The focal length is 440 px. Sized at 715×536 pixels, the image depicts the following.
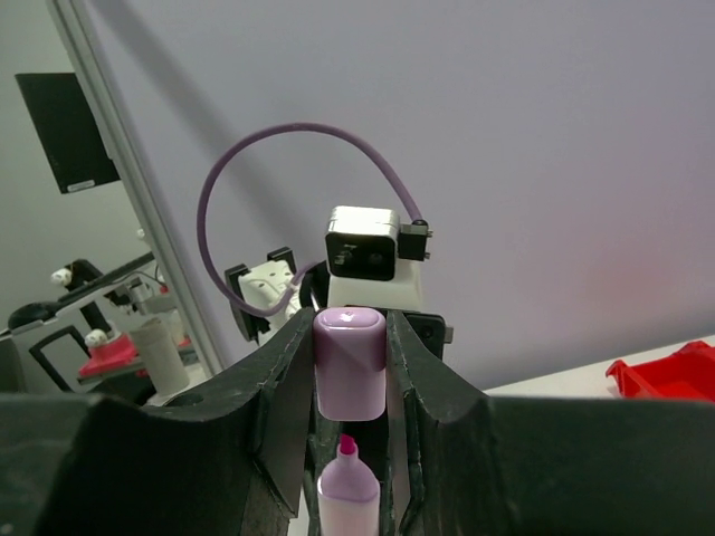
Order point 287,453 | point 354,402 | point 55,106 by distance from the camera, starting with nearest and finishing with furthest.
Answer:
point 287,453
point 354,402
point 55,106

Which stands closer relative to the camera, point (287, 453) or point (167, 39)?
point (287, 453)

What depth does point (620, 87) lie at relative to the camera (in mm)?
698

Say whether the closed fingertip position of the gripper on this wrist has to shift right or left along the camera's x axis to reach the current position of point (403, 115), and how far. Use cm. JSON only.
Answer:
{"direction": "right", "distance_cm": 6.4}

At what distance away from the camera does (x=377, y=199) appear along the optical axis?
0.736 metres

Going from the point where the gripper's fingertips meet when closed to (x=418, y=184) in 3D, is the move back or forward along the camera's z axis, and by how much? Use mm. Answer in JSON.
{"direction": "forward", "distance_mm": 583}

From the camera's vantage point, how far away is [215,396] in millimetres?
75

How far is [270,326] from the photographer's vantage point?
590 mm

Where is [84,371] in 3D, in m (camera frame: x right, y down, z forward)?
(-0.877, 0.330, 1.343)

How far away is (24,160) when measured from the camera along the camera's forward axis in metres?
1.786

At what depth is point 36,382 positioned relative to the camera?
76.76 inches

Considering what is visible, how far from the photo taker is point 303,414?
112mm

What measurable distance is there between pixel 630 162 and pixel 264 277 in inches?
24.85

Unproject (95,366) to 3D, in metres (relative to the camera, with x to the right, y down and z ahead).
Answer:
(-0.839, 0.315, 1.340)

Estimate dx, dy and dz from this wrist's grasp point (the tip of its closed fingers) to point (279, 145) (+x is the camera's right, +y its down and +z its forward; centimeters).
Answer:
(-13.6, -21.2, 56.1)

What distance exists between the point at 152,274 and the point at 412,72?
69.9 centimetres

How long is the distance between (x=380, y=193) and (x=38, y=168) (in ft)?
5.796

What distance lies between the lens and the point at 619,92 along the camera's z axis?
0.700 metres

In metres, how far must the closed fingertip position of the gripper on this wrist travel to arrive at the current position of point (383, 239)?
0.105

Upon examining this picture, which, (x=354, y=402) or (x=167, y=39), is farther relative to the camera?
(x=167, y=39)

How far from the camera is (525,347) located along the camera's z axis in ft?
2.691

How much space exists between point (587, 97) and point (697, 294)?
1.403ft

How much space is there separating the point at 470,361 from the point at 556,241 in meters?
0.268

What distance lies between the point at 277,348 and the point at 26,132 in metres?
2.211

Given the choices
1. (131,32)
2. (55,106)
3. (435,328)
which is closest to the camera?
(435,328)

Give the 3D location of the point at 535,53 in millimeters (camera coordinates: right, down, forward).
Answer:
(263, -331, 679)

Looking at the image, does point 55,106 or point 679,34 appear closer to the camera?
point 679,34
